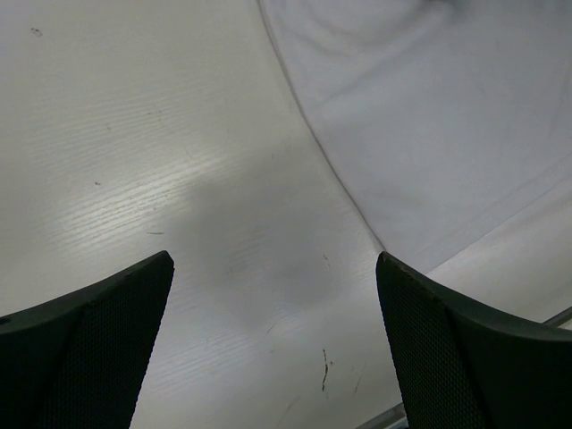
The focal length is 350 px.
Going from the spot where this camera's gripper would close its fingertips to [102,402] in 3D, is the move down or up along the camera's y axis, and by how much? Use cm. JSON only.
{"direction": "down", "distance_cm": 3.2}

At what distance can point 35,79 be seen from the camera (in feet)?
0.837

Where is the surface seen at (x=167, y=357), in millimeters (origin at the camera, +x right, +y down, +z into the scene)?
(-98, 116, 289)

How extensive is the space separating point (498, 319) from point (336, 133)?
0.252 meters

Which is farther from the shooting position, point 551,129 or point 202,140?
point 551,129

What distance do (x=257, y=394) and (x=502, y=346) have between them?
0.290 meters

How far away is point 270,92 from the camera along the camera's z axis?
11.63 inches

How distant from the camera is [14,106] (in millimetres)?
253

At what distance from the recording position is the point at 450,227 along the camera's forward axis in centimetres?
34.4

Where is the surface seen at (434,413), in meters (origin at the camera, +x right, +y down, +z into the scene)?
(0.038, 0.050, 0.089)

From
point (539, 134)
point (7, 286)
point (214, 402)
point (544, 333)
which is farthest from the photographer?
point (539, 134)

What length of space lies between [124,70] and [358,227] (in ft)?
0.765

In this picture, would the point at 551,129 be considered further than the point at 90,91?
Yes

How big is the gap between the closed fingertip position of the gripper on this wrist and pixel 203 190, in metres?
0.157

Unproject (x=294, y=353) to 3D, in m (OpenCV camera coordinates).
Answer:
(0.008, 0.122, 0.315)

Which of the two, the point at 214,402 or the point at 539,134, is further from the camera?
the point at 539,134

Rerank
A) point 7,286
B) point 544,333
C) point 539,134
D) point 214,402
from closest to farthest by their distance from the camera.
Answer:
point 544,333, point 7,286, point 214,402, point 539,134

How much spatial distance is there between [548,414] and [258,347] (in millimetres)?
273

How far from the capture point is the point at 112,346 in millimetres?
97

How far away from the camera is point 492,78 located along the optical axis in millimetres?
343

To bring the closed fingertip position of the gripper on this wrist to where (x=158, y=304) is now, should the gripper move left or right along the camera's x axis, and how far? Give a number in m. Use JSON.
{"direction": "left", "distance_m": 0.042}

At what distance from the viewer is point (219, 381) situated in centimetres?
30.0

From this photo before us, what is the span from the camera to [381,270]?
138 mm

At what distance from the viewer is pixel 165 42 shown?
0.274 meters

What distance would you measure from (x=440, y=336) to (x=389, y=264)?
0.144 ft

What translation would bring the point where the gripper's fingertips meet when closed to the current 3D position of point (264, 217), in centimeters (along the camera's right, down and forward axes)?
(-1.2, -1.7, 15.2)

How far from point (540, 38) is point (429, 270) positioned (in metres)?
0.262
